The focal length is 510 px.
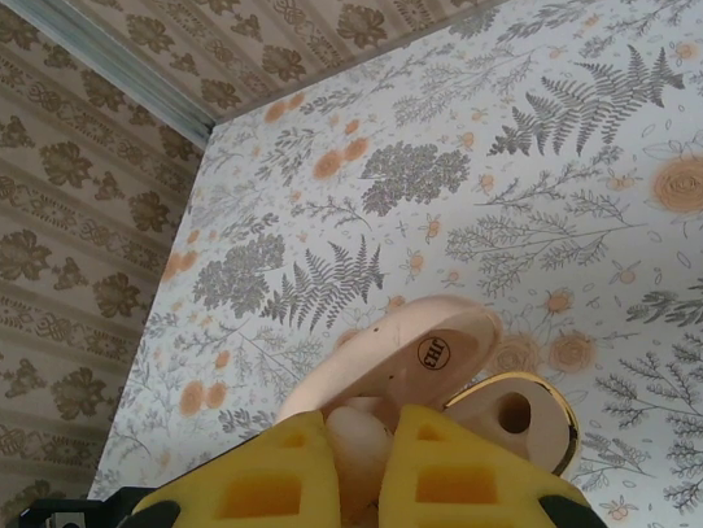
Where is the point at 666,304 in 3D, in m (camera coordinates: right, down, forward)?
(0.203, 0.026, 0.325)

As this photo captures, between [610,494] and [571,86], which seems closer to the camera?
[610,494]

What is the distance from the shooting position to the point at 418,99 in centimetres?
55.1

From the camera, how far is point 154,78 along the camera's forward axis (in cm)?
79.0

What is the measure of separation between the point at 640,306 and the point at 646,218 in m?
0.066

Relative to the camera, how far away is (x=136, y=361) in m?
0.662

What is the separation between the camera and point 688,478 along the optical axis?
0.928ft

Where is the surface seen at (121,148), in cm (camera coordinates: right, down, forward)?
(-35.3, -17.7, 76.6)

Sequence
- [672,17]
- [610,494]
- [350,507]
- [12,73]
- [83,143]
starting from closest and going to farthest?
[350,507] < [610,494] < [672,17] < [12,73] < [83,143]

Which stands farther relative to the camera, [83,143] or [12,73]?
[83,143]

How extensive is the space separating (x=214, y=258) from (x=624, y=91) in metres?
0.490

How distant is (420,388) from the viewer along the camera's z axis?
104 mm

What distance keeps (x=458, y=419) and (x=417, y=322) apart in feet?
0.070

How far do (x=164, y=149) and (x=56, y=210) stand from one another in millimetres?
207

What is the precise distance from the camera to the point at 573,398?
0.334 metres

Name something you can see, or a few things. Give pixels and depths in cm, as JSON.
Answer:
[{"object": "cream earbud", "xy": [350, 436], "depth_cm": 8.3}, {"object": "open charging case", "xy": [510, 423], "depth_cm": 9.9}]

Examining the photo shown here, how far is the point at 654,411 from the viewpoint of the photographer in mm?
305

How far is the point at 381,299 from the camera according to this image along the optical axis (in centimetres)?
46.4
